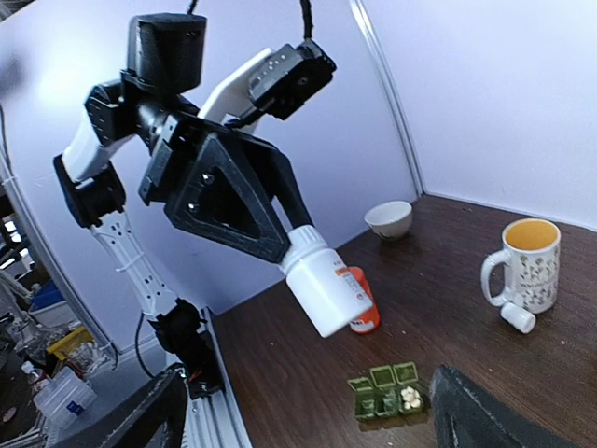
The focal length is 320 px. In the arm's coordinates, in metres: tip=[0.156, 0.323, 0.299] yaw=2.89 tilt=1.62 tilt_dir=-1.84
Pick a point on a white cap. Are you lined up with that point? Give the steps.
White cap: pixel (523, 321)
Going straight down, the gripper lands: below the image
Error right in the image: about 0.219 m
Error up in the image: about 0.210 m
Image right, in the arm's axes = (cos(yaw), sin(yaw)) = (cos(2.89), sin(2.89)) = (-0.969, 0.249)
Image up, in the arm's axes = (-sin(yaw), cos(yaw)) = (-0.249, -0.969)
Move = error right * image right + error up * image up = 0.219 * (-0.969, 0.249) + 0.210 * (-0.249, -0.969) = (-0.265, -0.149) m
Goal = tip + move = (0.156, 0.323) + (-0.265, -0.149) = (-0.109, 0.174) m
Distance to move = sqrt((-0.265)^2 + (-0.149)^2) = 0.304 m
Lined up (within 0.02 m)? 0.304 >= 0.02, so no
